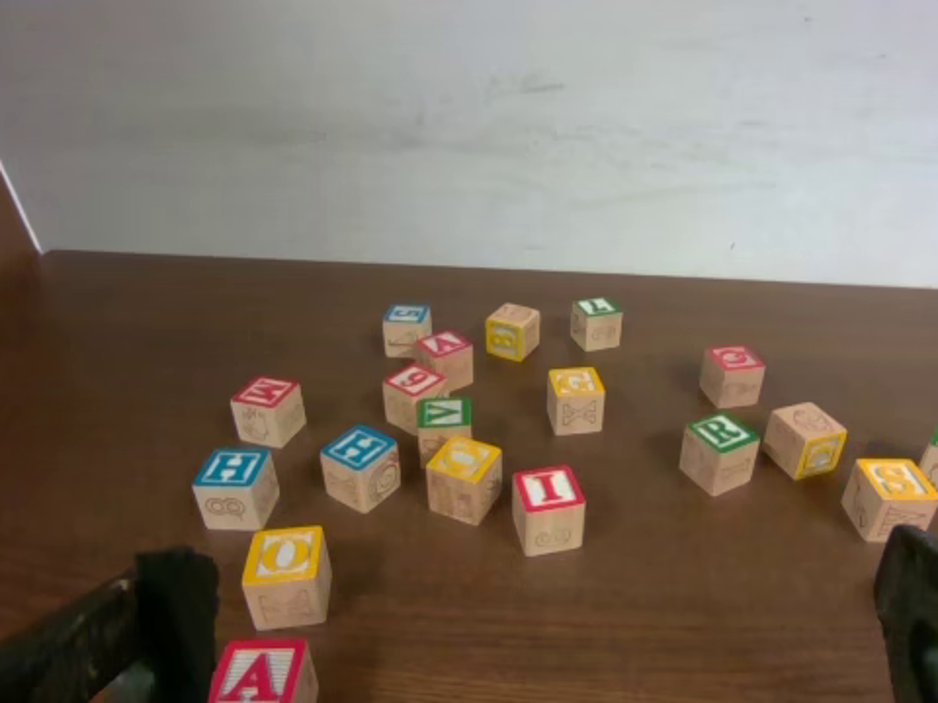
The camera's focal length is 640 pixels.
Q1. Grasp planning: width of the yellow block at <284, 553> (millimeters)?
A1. It's about 31 millimeters across.

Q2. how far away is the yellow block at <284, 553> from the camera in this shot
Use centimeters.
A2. I'd say 27.7 centimeters.

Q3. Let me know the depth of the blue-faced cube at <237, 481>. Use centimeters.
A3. Maybe 31.6 centimeters.

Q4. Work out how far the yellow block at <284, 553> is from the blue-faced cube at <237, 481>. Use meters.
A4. ~0.060 meters

